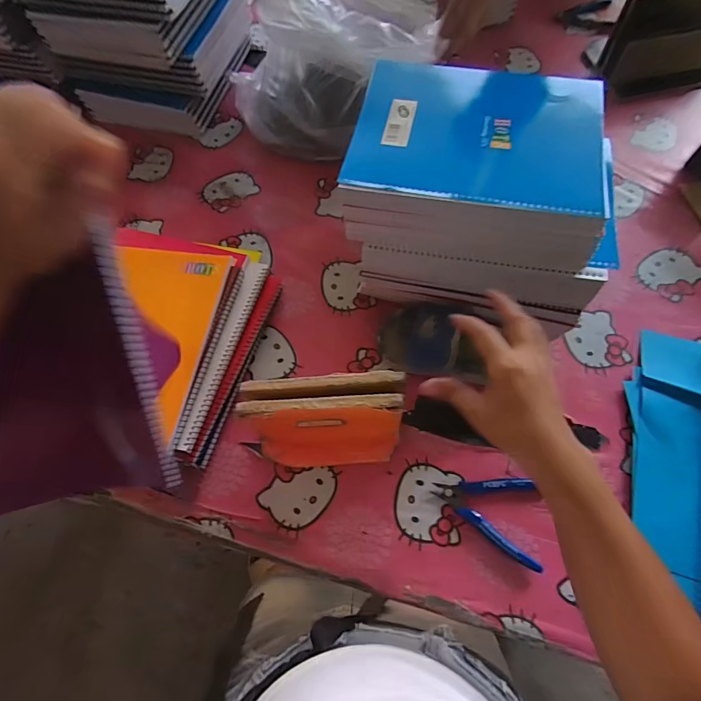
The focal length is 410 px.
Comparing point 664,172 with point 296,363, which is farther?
point 664,172

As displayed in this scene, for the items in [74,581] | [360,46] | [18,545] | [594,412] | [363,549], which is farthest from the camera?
[74,581]

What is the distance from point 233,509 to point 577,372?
43.0cm

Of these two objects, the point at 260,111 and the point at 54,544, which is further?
the point at 54,544

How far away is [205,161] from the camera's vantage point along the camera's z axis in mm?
676

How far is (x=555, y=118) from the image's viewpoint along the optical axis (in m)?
0.43

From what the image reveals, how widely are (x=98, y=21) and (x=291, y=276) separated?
0.44 m

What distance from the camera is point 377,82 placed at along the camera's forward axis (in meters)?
0.47

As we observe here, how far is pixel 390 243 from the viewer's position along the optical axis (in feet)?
1.48

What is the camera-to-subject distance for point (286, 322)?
545 mm

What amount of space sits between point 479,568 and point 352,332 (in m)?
0.30

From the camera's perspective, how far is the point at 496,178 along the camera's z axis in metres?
0.41

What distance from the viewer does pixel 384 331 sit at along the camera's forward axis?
1.684ft

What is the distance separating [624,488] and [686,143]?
1.882 feet

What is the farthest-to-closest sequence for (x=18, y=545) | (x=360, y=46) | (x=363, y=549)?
(x=18, y=545) → (x=360, y=46) → (x=363, y=549)

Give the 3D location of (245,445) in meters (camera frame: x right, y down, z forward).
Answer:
(-0.122, 0.110, 0.480)

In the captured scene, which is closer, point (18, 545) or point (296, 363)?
point (296, 363)

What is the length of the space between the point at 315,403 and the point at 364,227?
0.19 meters

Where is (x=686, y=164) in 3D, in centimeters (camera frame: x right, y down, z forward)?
(50.9, -28.2, 62.7)

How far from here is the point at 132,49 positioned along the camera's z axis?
0.59 meters

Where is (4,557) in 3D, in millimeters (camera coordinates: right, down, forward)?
(-844, 505, 1010)

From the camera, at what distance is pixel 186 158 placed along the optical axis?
26.75 inches

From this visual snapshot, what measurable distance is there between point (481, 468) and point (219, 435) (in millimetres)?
299
